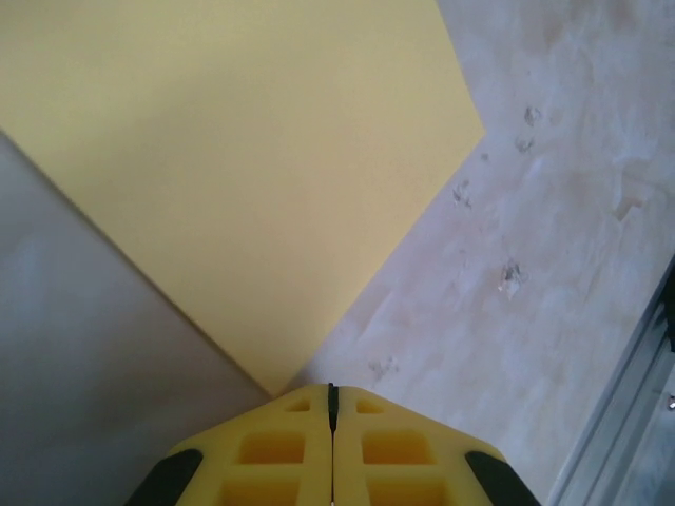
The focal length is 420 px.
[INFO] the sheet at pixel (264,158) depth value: 0.084 meters.
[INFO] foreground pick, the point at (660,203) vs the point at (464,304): The point at (464,304).
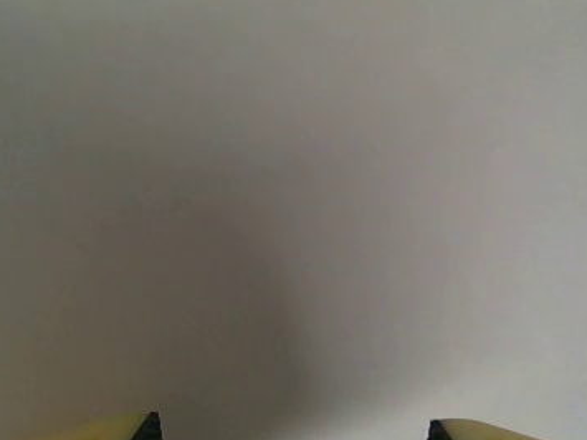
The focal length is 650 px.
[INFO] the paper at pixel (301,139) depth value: 0.103 meters.
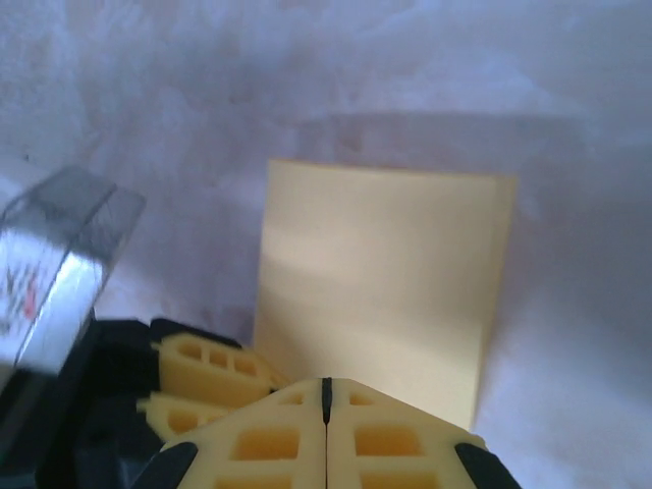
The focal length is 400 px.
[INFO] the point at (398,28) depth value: 0.151 meters.
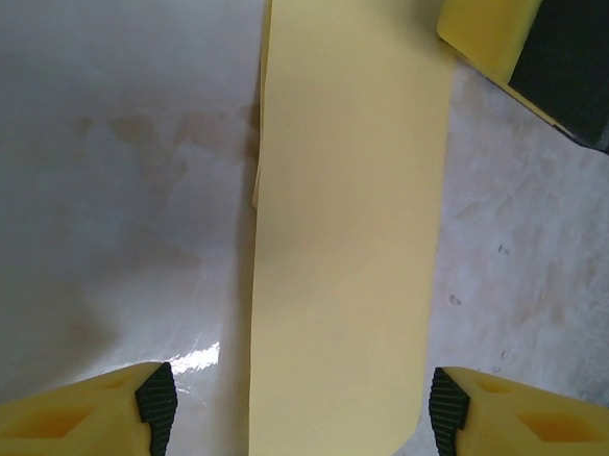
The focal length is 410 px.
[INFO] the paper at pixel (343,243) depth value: 0.152 meters.
